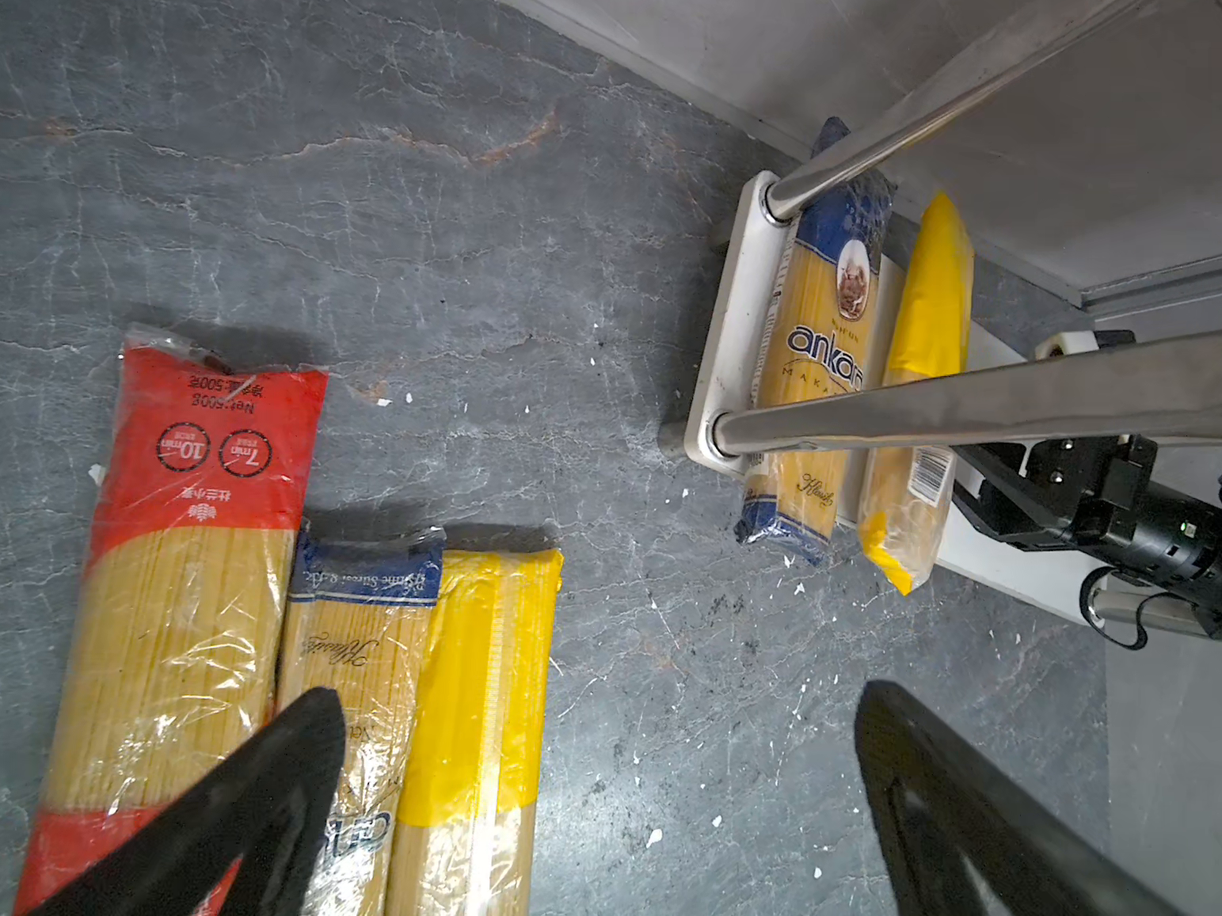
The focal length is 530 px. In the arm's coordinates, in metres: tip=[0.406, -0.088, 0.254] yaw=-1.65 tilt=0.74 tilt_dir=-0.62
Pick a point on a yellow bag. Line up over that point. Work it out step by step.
Yellow bag: at (907, 492)
Going straight down, the gripper lands at: (428, 581)
Error right in the image: about 0.298 m
Error up in the image: about 0.044 m
Image right, in the arm's axes = (cos(yaw), sin(yaw)) = (cos(-1.65), sin(-1.65)) = (-0.079, -0.997)
Image up, in the arm's axes = (-sin(yaw), cos(yaw)) = (0.997, -0.079)
Move = error right * image right + error up * image up = 0.298 * (-0.079, -0.997) + 0.044 * (0.997, -0.079) = (0.020, -0.301) m
Target = tip + move = (0.406, -0.088) + (0.020, -0.301) = (0.426, -0.389) m
Length of the move = sqrt(0.020^2 + (-0.301)^2) = 0.302 m
Lined up already (within 0.02 m)? 0.302 >= 0.02, so no
